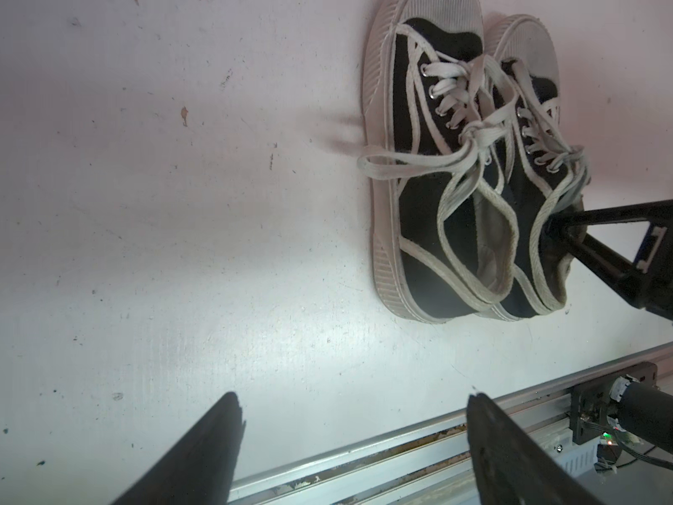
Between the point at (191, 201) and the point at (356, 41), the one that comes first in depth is the point at (191, 201).
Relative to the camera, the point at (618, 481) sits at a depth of 39.6 cm.
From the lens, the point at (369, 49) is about 20.4 cm away.
